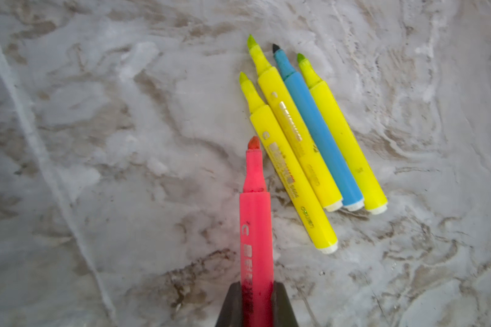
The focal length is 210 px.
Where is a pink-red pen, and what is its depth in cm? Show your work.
Position in the image: (254, 198)
Endpoints: (240, 245), (271, 244)
Apparent span = sqrt((271 - 240)^2 + (245 - 244)^2) = 31 px
True span ≈ 1.4 cm
Depth = focal length * true span / apparent span = 210 * 1.4 / 31 = 9.5 cm
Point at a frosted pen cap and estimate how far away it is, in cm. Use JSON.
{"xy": [353, 207], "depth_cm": 14.5}
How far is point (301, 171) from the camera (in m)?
0.135
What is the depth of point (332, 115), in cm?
14.8
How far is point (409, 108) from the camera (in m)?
0.189
